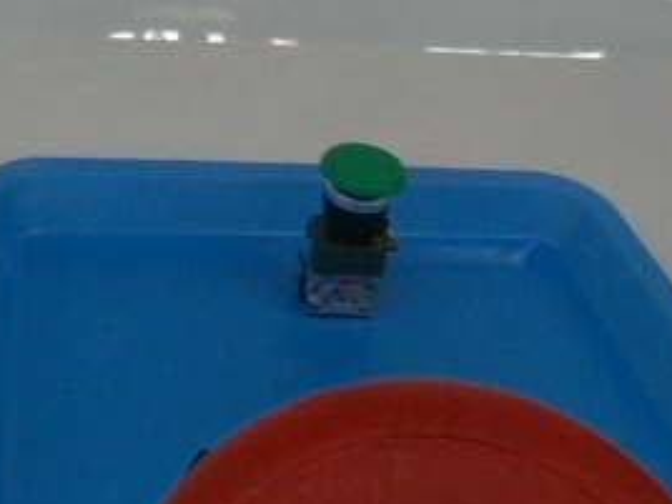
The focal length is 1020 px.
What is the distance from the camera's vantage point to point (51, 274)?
1.508 ft

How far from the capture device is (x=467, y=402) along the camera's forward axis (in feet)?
0.244

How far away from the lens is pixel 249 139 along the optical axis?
1.959ft

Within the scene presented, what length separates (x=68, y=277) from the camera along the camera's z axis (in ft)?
1.509

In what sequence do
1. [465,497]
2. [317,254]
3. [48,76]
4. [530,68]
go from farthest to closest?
1. [530,68]
2. [48,76]
3. [317,254]
4. [465,497]

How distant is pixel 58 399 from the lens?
15.66 inches

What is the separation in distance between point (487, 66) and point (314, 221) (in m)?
0.331

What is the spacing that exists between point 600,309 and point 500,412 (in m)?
0.454

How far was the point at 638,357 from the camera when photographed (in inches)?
18.94

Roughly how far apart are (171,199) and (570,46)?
0.415 metres

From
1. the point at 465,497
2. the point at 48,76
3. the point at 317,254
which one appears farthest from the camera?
the point at 48,76

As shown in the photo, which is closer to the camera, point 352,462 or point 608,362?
point 352,462

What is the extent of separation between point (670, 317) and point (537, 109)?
26.2cm

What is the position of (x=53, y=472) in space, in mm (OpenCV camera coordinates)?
(-104, 82, 369)

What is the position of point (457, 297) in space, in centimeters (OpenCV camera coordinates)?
(5.9, 2.2, 50.0)

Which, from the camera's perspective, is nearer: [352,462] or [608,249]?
[352,462]

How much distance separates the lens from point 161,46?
68.3 centimetres

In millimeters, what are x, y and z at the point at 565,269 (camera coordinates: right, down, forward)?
(119, 10, 536)

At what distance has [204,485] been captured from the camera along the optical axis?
0.218 feet

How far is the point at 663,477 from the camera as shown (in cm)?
42.4

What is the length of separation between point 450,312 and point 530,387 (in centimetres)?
5.5

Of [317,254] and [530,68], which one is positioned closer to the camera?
[317,254]

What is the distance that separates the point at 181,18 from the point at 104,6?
53 mm
